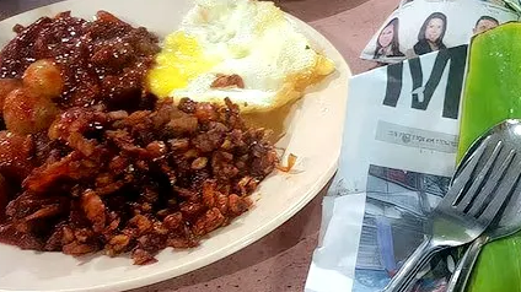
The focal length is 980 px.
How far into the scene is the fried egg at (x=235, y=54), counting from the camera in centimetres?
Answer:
about 54.3 cm
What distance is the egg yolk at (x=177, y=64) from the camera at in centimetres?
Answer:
about 53.7 cm
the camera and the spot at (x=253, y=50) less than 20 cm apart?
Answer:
no
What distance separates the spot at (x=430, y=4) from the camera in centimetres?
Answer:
about 52.3 cm
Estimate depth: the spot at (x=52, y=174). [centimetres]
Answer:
about 44.2 cm
